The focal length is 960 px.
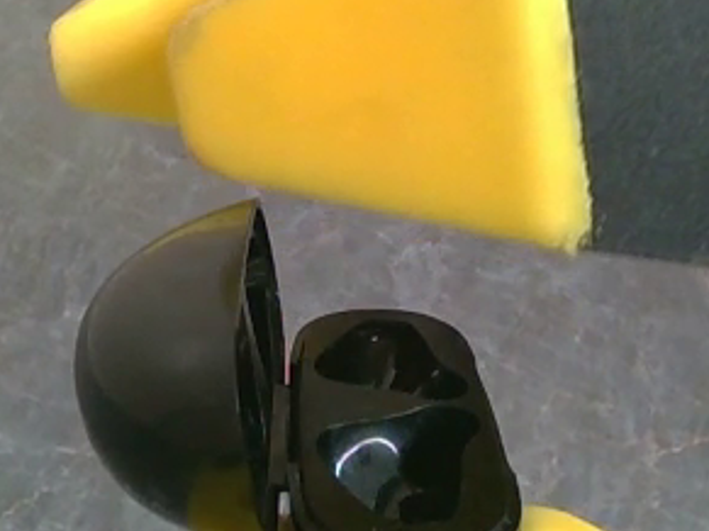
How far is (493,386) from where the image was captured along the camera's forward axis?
511mm

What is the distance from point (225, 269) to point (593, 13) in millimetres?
38

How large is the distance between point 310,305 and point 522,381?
0.400ft

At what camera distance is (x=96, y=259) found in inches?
19.56

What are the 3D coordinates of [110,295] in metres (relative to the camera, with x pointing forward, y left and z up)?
(0.083, 0.021, -0.003)

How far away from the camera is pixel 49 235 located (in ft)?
1.645

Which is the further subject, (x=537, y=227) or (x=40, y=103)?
(x=40, y=103)

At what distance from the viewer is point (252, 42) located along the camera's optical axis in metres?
0.087

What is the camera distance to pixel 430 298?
551 millimetres

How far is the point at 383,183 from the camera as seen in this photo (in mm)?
87

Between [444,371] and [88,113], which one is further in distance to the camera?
[88,113]

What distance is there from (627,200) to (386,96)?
2.4 cm

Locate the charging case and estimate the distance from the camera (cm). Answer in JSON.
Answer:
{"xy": [366, 466], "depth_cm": 8.7}

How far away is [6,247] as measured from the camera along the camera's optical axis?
0.485 metres

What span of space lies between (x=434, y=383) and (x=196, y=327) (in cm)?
2.9

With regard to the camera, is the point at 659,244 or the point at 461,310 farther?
the point at 461,310

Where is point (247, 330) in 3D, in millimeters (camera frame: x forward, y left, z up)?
(81, 9, -5)

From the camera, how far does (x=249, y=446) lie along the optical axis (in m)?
0.073
